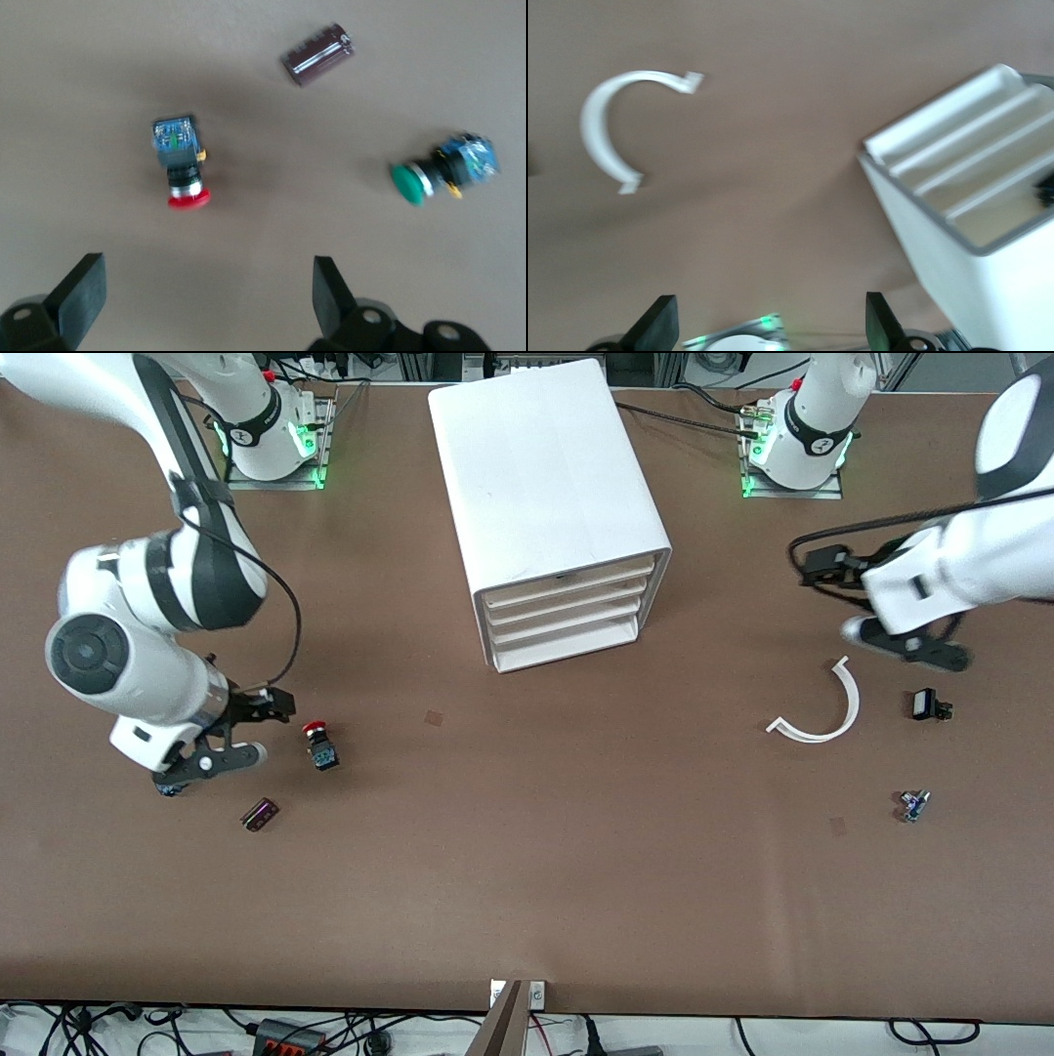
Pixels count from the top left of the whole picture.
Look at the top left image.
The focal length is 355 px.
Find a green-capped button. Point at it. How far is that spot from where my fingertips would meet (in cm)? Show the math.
Where the fingertips would meet: pixel (212, 263), depth: about 16.4 cm
Green-capped button: pixel (439, 172), depth: about 30.3 cm
Ahead = object depth - fingertip depth = 30.3 - 16.4 = 13.9 cm
Right of the fingertips: about 18.7 cm
Down from the fingertips: about -2.7 cm
Straight-line distance = sqrt(ahead^2 + right^2 + down^2) = sqrt(13.9^2 + 18.7^2 + (-2.7)^2) = 23.5 cm
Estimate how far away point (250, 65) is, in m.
0.304
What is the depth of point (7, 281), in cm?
35.9
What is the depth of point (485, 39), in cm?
29.7
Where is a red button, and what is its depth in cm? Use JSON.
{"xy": [180, 165], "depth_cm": 29.9}
